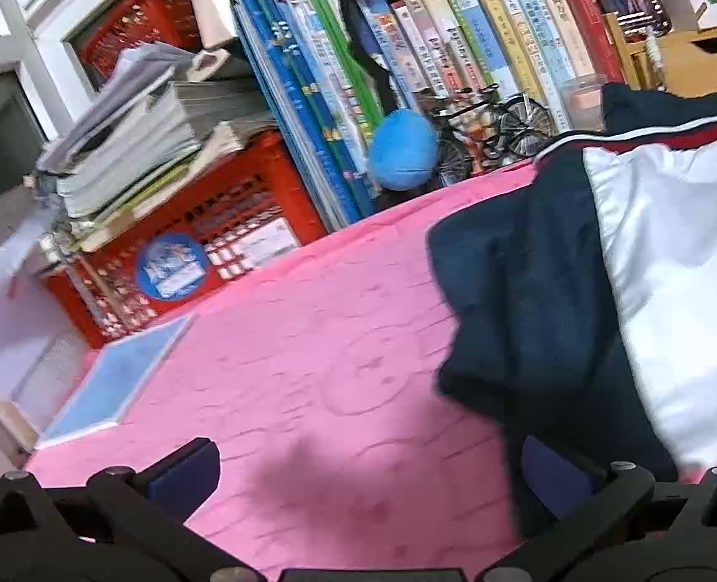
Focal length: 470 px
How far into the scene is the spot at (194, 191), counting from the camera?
About 46cm.
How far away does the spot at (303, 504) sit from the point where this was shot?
About 18cm.
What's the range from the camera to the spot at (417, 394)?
About 21cm.
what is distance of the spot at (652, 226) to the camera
About 18cm.
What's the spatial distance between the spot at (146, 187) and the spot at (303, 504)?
About 35cm.
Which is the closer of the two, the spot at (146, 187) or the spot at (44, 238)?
The spot at (146, 187).
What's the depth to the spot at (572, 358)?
About 16cm.
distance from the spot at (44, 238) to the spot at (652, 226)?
About 59cm.
